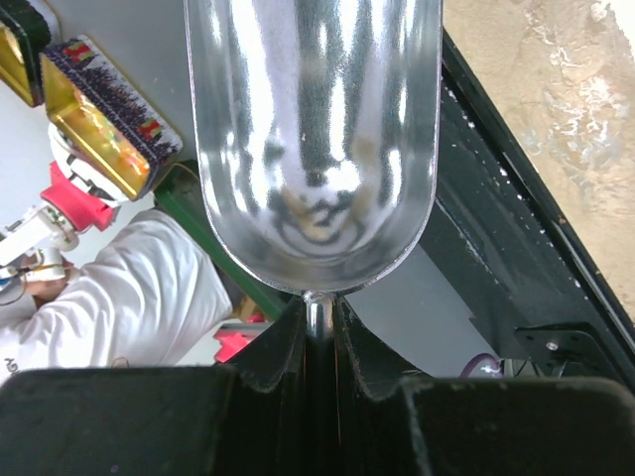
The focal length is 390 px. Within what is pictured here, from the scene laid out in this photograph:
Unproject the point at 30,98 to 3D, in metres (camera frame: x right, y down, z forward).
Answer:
(-0.403, -0.199, 0.527)

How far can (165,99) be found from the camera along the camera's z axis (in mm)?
452

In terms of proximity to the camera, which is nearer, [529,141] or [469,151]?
[529,141]

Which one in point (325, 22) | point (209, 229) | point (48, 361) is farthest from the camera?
point (48, 361)

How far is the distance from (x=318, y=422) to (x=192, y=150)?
1.508 feet

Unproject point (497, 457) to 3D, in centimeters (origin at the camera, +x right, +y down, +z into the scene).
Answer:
(1.3, 1.6, 3.0)

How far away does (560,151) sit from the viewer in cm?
24.4

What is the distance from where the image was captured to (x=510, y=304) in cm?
36.0

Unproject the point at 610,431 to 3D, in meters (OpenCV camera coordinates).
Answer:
(0.023, 0.015, 0.031)

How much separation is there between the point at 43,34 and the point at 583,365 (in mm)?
685

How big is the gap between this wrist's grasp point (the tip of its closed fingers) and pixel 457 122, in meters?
0.181

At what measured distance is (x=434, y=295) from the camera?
419mm

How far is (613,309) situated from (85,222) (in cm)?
88.6

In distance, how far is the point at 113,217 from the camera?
869mm

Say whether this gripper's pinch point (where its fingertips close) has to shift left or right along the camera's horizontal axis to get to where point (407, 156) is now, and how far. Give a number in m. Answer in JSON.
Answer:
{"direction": "right", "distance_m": 0.025}

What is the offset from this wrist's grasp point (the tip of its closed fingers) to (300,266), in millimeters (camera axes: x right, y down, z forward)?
(-6, -11, -35)

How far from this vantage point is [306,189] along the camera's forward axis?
0.113 meters

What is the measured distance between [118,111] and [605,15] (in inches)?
18.28

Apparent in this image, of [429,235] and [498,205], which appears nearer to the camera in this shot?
[498,205]

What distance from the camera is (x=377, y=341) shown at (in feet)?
0.315

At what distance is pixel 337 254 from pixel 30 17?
1.741ft

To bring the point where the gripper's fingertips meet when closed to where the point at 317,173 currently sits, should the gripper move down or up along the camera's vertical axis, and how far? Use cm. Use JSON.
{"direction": "up", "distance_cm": 3.8}

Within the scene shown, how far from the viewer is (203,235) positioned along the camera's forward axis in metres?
0.642

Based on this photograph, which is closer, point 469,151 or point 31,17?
point 469,151

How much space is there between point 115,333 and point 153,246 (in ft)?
0.619

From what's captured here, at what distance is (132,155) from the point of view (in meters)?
0.574

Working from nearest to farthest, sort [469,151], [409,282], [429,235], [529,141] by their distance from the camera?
1. [529,141]
2. [469,151]
3. [429,235]
4. [409,282]
